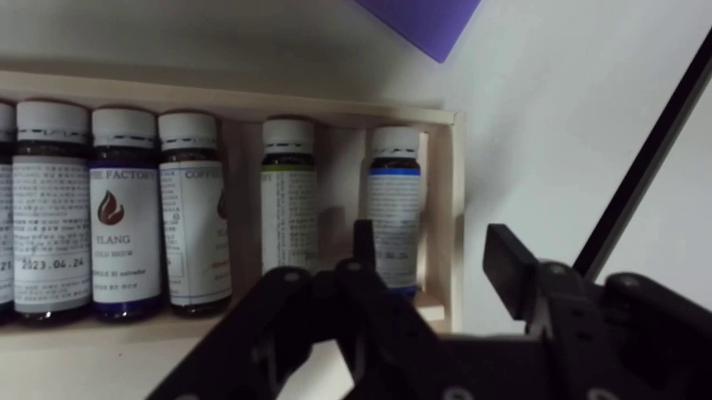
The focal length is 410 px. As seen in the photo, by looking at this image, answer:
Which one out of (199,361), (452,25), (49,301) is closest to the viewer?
(199,361)

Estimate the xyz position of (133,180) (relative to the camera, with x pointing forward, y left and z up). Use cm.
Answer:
(15.1, 8.3, 0.8)

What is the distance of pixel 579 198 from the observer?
234 mm

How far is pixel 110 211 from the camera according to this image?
0.489 feet

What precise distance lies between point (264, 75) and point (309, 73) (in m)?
0.02

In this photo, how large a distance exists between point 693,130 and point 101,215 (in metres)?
0.33

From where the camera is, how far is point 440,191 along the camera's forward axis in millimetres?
193

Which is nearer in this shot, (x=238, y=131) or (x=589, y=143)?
(x=238, y=131)

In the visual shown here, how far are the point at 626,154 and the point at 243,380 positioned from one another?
0.25 m

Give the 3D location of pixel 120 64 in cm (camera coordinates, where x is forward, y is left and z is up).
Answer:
(16.9, 9.8, 5.7)

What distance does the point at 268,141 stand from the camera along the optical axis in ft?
0.54

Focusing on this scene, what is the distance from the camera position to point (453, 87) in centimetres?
21.1

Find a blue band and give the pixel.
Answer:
(395, 172)

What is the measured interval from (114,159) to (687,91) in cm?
31.6

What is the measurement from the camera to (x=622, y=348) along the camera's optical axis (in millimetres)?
116

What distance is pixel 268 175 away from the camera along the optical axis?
16.3cm

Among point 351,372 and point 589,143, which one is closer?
point 351,372

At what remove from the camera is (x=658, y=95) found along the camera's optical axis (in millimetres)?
248
